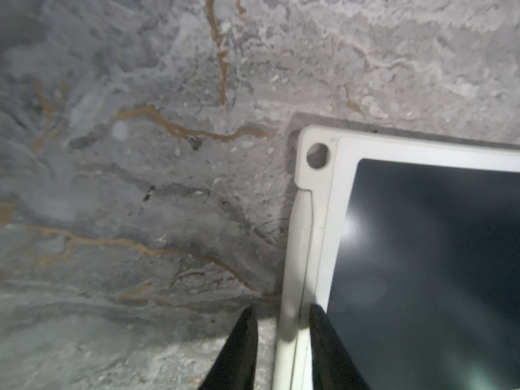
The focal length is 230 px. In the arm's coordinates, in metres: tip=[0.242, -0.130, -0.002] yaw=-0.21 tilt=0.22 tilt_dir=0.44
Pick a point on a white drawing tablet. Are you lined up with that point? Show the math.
White drawing tablet: at (449, 251)
Going straight down, the gripper lands at: (284, 321)
Gap right in the picture ≈ 0.070 m
Gap up in the picture ≈ 0.027 m
Picture right, in the arm's axes = (cos(yaw), sin(yaw)) = (cos(-0.21), sin(-0.21)) = (0.978, -0.208)
Picture up, in the arm's axes = (-sin(yaw), cos(yaw)) = (0.208, 0.978)
Move = gap right · picture right + gap up · picture up = 0.070 · (0.978, -0.208) + 0.027 · (0.208, 0.978) = (0.074, 0.012) m
New position = tip + move = (0.242, -0.130) + (0.074, 0.012) = (0.316, -0.118) m
Distance to move = √(0.074² + 0.012²) = 0.075 m
Lined up (within 0.02 m)? 0.075 ≥ 0.02, so no
